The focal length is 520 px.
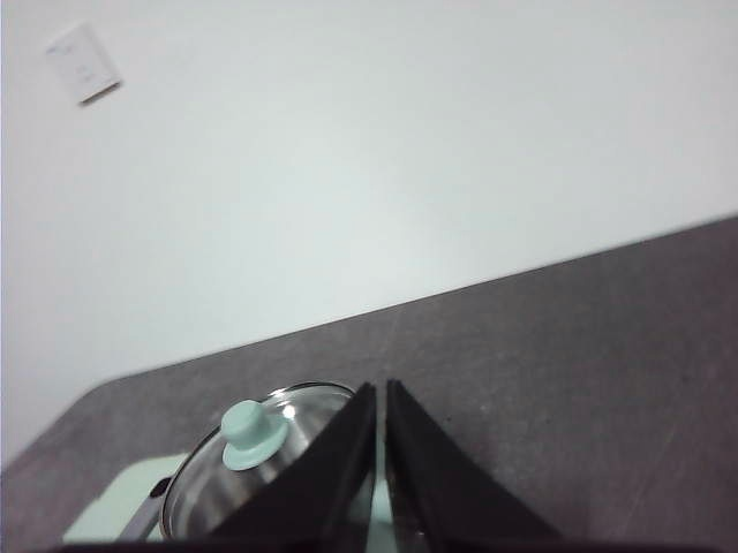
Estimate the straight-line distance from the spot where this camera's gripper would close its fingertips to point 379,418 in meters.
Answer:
0.48

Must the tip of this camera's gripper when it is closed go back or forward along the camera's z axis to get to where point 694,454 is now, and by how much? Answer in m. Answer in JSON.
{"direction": "forward", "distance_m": 0.284}

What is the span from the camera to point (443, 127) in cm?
71.9

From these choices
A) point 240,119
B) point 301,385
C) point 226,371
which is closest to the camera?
point 301,385

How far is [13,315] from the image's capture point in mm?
1050

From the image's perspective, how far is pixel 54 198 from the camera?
89.4 centimetres

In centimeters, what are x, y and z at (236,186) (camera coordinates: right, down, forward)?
(-22.3, -14.0, 82.1)

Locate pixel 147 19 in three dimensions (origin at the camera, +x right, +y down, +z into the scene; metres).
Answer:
(-0.325, -0.360, 0.734)

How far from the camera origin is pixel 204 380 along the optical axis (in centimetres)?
89.0

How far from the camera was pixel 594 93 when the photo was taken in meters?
0.66

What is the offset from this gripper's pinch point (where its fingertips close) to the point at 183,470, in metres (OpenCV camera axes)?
(-0.149, 0.120, 0.275)

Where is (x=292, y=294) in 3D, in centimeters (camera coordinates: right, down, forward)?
(-14.7, 3.4, 89.0)

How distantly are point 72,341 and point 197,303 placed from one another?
1.039 feet

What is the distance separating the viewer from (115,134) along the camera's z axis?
820 mm

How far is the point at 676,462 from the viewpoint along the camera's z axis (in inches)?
16.03

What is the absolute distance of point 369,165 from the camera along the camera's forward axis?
0.76 meters

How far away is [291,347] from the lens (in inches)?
34.12

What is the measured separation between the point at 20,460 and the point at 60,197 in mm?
462

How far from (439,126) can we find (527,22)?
16.3 cm

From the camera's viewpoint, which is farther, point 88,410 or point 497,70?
point 88,410

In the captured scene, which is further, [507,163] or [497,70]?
[507,163]

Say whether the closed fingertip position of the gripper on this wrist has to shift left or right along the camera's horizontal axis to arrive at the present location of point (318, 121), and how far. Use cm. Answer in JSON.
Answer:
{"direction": "left", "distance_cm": 8.7}

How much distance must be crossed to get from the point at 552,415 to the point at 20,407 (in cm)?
118.6

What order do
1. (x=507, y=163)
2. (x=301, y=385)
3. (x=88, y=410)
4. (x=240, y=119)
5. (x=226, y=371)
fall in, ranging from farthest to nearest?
(x=88, y=410) → (x=226, y=371) → (x=240, y=119) → (x=507, y=163) → (x=301, y=385)

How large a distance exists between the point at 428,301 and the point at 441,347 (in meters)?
0.14

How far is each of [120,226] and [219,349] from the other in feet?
0.91
